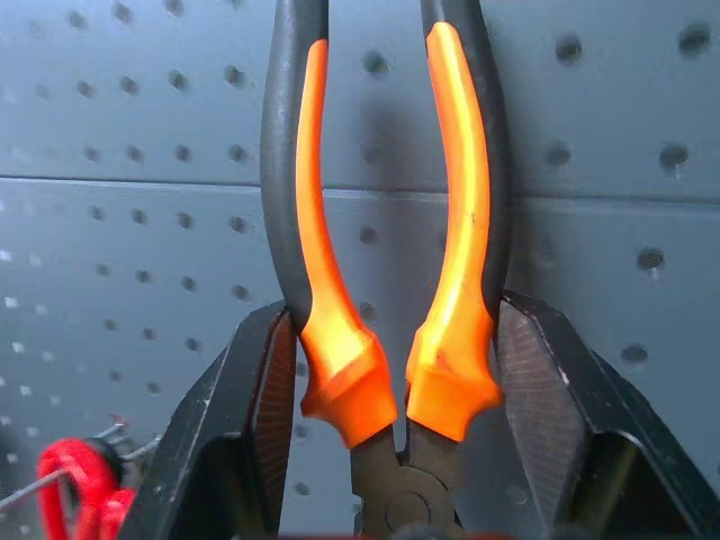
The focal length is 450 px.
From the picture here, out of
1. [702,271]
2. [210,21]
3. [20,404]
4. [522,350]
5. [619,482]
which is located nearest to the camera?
[619,482]

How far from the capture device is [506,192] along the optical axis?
0.09m

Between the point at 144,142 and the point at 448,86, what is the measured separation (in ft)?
0.40

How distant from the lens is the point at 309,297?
8.5 centimetres

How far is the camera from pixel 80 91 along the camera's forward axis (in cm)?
16.7

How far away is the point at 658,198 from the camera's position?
10.8 cm

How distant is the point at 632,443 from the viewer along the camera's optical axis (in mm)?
59

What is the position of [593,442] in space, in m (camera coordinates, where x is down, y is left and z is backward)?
(0.024, -0.033, -0.061)

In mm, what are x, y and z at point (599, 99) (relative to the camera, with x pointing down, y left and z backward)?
(-42, -60, -108)

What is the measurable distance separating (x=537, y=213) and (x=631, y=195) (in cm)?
2.2

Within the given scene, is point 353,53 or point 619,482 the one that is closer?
point 619,482

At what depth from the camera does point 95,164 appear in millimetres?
172

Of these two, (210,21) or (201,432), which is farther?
(210,21)

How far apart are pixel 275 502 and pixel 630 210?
10.6 cm

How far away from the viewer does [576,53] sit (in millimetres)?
107

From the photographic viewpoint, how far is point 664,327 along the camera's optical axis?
4.51 inches

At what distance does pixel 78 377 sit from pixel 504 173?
7.99 inches

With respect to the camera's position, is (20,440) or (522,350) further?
(20,440)

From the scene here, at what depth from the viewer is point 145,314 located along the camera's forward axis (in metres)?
0.18

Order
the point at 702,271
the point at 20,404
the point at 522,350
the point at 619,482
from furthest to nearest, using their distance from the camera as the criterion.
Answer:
the point at 20,404, the point at 702,271, the point at 522,350, the point at 619,482

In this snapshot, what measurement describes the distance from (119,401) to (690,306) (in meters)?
0.21

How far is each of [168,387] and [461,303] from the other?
5.61 inches

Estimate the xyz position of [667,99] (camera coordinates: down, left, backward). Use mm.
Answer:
(-40, -74, -103)
